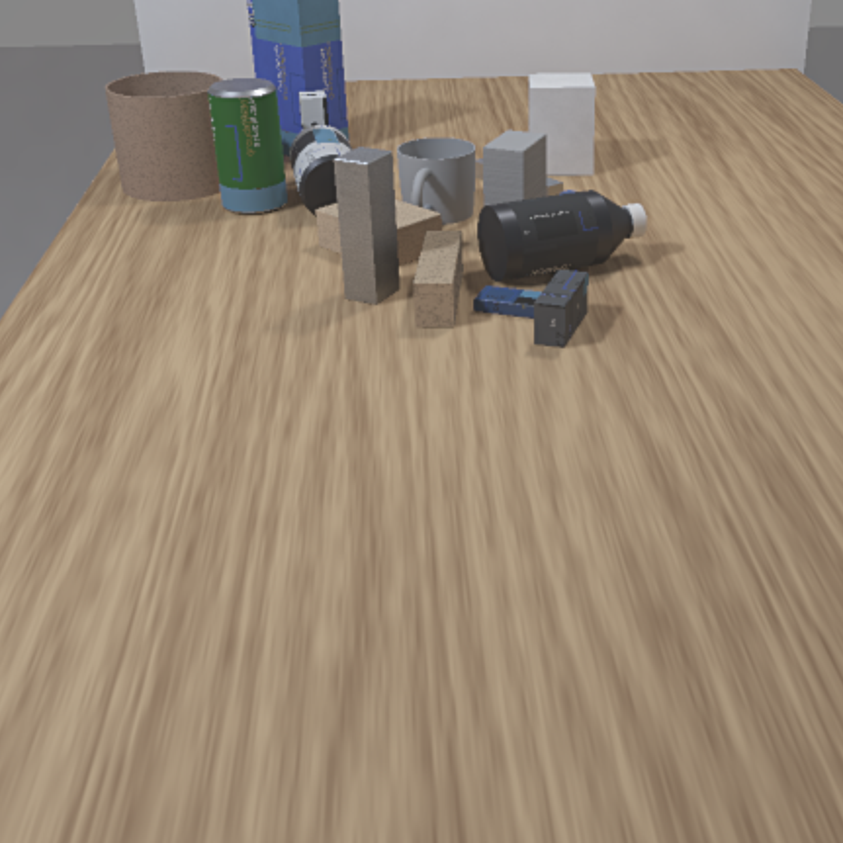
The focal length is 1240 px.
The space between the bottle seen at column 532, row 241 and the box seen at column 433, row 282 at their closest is 16 mm.
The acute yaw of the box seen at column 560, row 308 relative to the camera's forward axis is 22°.
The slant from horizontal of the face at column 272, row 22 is 90°.
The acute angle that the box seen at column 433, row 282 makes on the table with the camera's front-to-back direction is 6°.
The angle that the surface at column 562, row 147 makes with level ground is 90°.
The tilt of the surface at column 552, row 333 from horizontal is 90°.
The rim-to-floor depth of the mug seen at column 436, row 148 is 60 mm.
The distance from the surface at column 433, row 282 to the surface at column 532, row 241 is 116 mm.
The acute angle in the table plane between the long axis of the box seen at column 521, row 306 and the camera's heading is 66°.
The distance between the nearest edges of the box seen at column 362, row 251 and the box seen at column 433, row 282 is 20 mm.
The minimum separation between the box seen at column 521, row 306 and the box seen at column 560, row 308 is 12 mm.
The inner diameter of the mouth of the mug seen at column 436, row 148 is 75 mm.
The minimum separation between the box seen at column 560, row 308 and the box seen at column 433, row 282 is 71 mm.
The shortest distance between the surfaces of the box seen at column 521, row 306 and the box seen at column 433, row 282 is 14 mm.
